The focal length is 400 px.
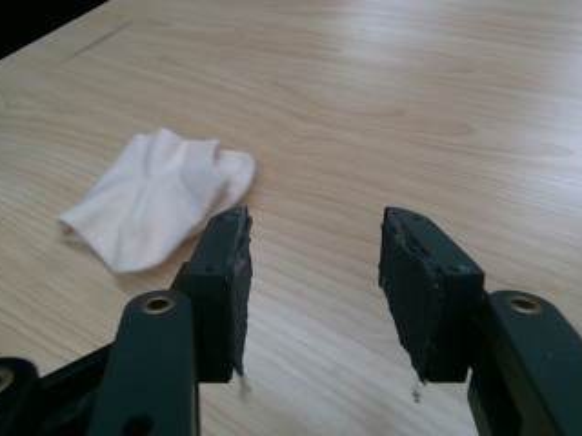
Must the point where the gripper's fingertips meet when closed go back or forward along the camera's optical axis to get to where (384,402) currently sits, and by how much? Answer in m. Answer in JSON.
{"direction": "forward", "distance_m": 0.028}

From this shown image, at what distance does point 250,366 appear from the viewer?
15.4 centimetres

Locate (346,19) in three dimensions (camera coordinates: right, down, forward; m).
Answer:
(0.048, -0.173, 0.342)

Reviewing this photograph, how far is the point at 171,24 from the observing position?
14.99 inches

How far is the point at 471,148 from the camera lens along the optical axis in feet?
0.720

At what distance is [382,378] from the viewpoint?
0.477 ft

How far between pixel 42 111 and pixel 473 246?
0.317 metres

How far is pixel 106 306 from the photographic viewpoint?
180 millimetres

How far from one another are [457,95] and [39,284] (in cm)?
26.3

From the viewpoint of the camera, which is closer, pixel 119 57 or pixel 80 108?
pixel 80 108

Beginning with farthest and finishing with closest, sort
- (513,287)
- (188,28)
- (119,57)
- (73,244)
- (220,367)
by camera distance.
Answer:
1. (188,28)
2. (119,57)
3. (73,244)
4. (513,287)
5. (220,367)

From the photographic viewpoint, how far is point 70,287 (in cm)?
18.9

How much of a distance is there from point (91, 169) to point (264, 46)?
0.568 feet

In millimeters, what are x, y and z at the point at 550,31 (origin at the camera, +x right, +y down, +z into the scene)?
(189, -136, 289)

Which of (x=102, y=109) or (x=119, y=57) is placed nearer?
(x=102, y=109)

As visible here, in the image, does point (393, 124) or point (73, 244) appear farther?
point (393, 124)

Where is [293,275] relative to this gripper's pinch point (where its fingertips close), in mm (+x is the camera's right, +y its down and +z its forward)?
(-6, 20, 67)

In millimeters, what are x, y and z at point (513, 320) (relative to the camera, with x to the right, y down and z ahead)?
(36, 16, 63)

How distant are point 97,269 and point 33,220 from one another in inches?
2.48

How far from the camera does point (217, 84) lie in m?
0.296

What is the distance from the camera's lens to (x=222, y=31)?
35.5 cm

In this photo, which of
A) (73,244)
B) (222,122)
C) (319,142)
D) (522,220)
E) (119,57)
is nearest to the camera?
(522,220)

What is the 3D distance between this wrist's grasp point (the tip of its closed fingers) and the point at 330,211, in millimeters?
90

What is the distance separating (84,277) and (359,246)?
0.134 m

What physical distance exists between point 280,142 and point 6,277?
0.165m

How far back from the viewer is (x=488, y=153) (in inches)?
8.47

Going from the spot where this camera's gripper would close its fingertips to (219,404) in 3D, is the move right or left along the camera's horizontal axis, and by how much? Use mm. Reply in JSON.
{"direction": "left", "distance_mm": 34}
